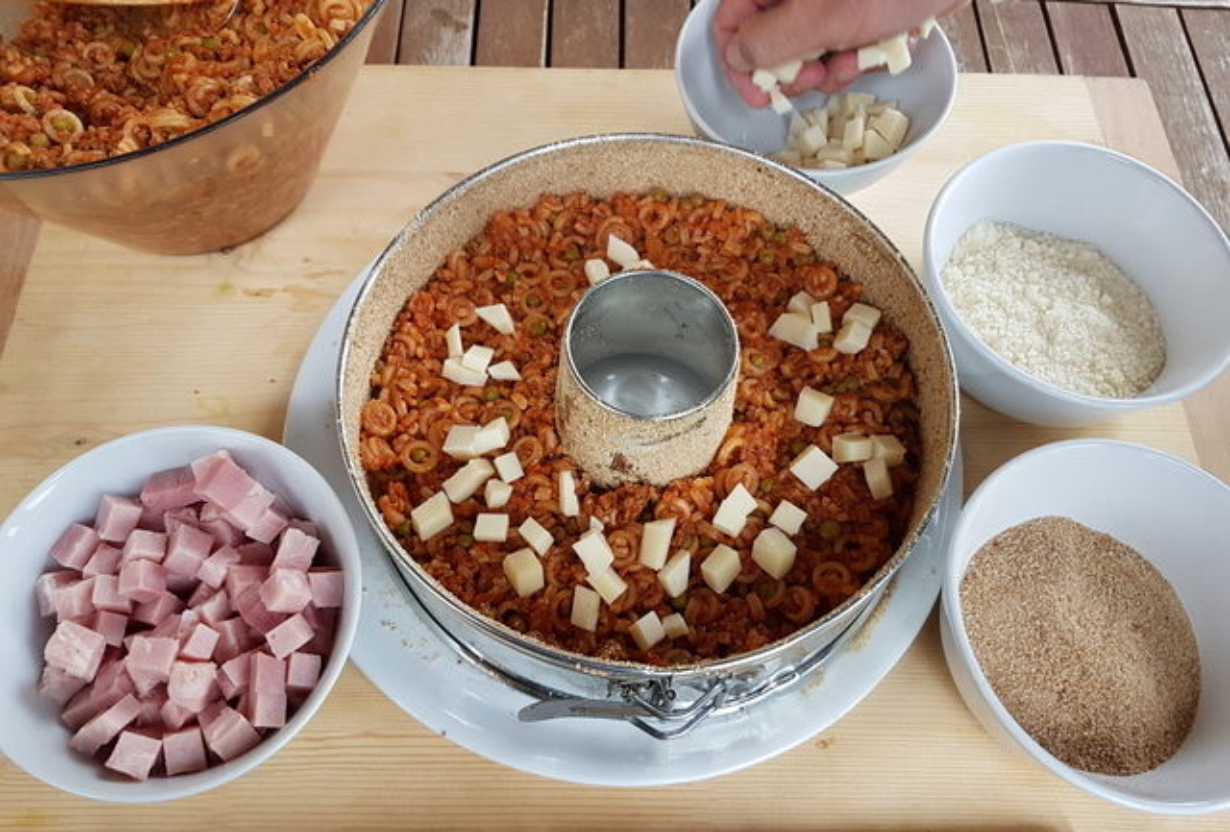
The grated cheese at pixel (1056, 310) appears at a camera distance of 27 in.
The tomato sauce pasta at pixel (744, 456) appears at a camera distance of 25 in.
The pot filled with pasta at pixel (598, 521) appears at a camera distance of 24 in.
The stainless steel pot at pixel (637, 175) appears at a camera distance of 26 in.
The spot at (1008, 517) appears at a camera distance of 25 in.
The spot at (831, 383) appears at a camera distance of 26 in.
